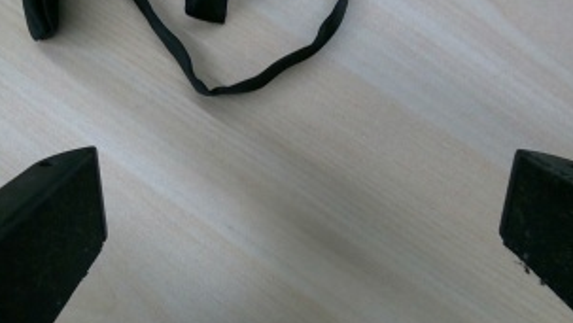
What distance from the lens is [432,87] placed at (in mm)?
162

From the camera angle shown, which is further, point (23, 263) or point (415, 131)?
point (415, 131)

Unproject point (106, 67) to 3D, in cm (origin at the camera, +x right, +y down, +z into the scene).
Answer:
(-7.3, -3.9, 16.1)

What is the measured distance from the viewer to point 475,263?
0.163m

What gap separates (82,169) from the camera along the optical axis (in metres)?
0.080

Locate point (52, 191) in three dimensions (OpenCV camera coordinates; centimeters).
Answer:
(-4.1, 0.5, 7.0)

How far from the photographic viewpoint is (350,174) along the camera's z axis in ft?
0.532

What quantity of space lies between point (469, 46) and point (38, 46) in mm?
174

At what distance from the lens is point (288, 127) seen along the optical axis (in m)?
0.162

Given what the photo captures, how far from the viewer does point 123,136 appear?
162 millimetres

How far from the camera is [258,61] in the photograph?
16.2 centimetres

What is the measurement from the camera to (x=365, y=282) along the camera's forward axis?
0.162 metres

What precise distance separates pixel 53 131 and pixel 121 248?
55mm

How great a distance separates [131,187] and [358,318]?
0.102 metres

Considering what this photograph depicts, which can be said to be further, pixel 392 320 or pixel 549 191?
pixel 392 320

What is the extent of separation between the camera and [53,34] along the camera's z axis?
161mm

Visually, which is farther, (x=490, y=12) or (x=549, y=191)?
(x=490, y=12)

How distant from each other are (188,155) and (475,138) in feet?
0.369

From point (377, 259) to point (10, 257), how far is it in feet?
0.427

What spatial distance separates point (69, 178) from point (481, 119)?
0.481ft

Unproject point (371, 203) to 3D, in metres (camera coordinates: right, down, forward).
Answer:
(0.033, 0.016, 0.162)
